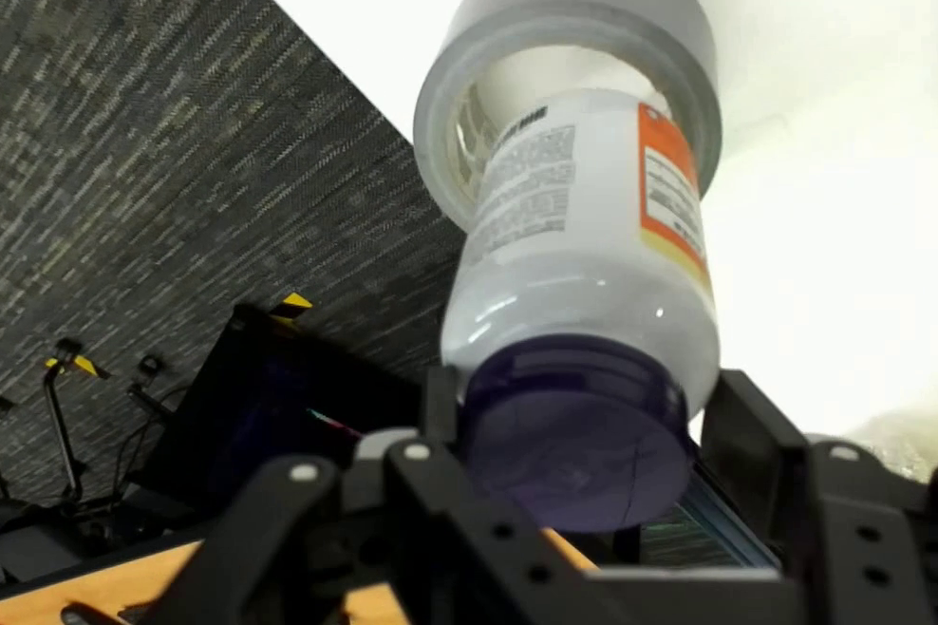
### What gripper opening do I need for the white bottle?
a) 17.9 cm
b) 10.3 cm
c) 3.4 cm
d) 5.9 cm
d

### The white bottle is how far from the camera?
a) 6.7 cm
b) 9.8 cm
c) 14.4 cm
c

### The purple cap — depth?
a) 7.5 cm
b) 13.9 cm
b

